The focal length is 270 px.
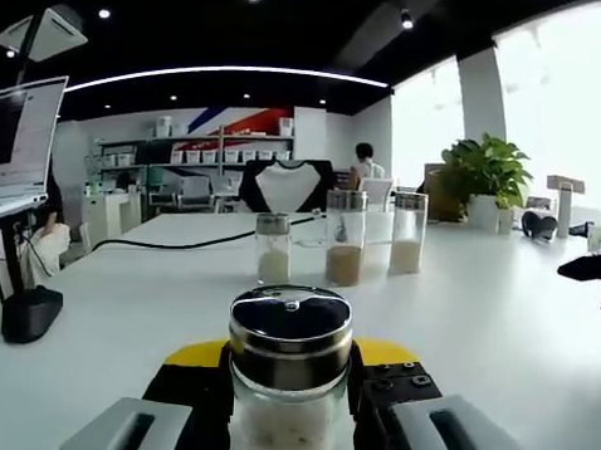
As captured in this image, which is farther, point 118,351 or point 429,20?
point 429,20

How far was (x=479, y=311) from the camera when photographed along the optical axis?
246 millimetres

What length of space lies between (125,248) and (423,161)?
377.5cm

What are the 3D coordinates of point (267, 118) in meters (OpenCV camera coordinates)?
(-0.661, -2.136, 4.989)

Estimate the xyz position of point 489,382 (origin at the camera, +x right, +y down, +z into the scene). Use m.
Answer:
(0.141, 0.116, 0.131)

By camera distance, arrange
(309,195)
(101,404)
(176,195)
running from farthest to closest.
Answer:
(176,195), (309,195), (101,404)

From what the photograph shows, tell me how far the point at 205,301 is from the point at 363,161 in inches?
103.43

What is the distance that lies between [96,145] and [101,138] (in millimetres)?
179

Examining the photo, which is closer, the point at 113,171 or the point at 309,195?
the point at 309,195

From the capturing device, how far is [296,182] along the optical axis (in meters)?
1.268

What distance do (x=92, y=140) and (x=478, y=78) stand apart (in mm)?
6752

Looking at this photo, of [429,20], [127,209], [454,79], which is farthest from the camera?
[127,209]

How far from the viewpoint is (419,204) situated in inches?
14.44

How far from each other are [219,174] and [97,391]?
4.952m

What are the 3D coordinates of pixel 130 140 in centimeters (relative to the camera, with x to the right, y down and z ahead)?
(-346.4, -173.6, 437.9)

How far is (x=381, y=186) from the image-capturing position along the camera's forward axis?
8.351 feet

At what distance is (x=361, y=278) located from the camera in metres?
0.368

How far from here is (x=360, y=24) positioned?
231.9 cm

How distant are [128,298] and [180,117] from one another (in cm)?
540.9

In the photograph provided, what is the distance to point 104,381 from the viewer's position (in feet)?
0.399

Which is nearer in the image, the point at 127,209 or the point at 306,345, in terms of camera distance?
the point at 306,345

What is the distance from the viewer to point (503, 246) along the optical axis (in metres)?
0.553

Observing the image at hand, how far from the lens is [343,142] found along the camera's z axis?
207.82 inches
